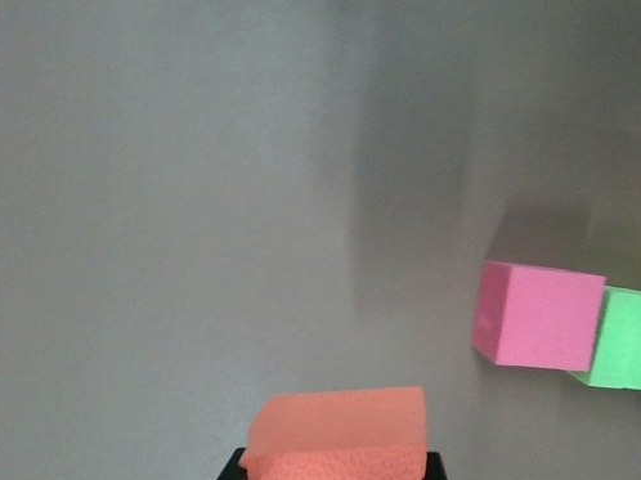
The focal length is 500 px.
### Does a 2 inches opening suffice to grasp the small pink foam block near [537, 312] across its width? Return a boolean.
false

### What's the distance from my viewpoint to the orange block near [334, 460]?
5.4 inches

